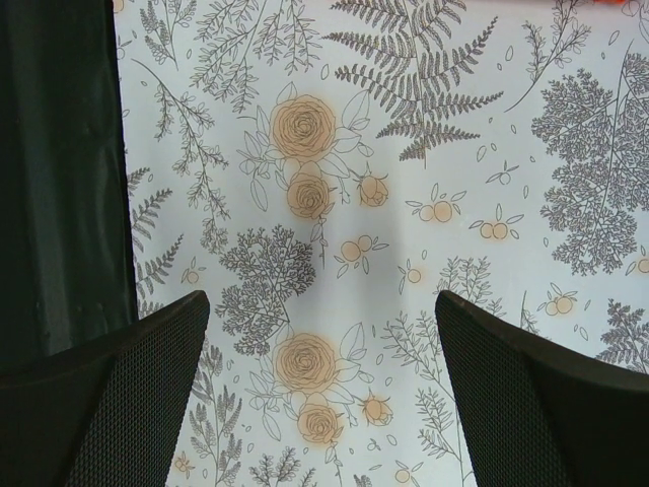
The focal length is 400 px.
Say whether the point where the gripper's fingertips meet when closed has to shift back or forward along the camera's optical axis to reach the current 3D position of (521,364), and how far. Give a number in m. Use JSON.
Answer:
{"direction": "back", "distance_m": 0.065}

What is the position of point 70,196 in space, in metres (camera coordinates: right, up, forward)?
(-0.164, 0.033, 0.255)

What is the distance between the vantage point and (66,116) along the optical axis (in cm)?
25.0

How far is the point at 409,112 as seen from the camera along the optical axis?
0.239 meters

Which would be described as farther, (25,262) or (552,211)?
(25,262)

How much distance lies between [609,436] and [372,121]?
0.689 ft

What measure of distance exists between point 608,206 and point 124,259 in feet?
0.994

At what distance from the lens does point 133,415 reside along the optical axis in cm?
9.2

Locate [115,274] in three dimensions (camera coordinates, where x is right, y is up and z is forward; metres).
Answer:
(-0.136, -0.017, 0.257)

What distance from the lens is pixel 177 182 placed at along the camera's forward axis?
25.0 cm

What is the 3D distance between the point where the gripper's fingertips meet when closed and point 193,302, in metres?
0.046

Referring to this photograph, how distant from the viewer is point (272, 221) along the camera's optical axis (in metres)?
0.249

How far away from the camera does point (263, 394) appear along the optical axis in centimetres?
25.9

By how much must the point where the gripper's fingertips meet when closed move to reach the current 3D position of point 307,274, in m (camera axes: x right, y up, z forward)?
(-0.009, 0.003, 0.101)

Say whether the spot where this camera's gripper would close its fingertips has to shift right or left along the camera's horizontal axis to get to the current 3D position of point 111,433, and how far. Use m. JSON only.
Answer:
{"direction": "left", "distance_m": 0.043}

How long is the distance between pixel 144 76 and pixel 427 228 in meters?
0.199

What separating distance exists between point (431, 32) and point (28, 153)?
0.864ft

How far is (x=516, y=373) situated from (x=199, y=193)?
0.212 meters

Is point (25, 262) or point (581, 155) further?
point (25, 262)

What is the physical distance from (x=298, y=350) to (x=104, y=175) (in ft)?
0.547

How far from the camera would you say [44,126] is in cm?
25.2

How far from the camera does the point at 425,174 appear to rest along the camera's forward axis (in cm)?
24.1

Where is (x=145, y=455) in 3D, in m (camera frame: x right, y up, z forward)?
(-0.045, -0.051, 0.098)

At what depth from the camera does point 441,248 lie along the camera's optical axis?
24.5 centimetres
